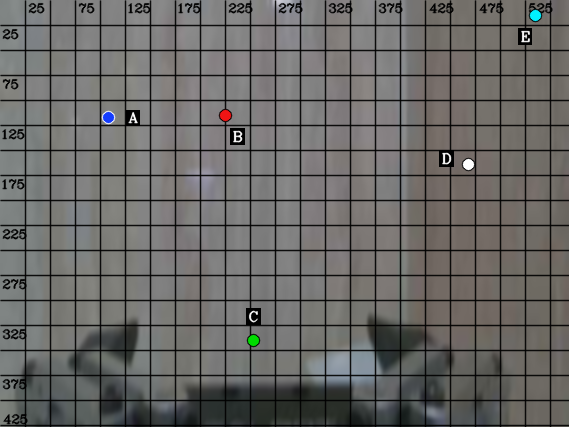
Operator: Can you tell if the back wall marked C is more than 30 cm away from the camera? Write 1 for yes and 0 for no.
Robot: 1
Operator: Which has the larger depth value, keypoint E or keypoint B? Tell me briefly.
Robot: Keypoint B.
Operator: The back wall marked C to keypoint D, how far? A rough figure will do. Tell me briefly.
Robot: Close to 28 cm.
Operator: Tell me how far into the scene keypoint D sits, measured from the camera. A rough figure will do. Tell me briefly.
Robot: Roughly 51 cm.
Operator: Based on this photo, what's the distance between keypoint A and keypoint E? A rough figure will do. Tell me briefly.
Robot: Roughly 45 cm.
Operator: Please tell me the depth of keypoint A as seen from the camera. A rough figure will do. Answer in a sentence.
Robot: Its depth is about 56 cm.
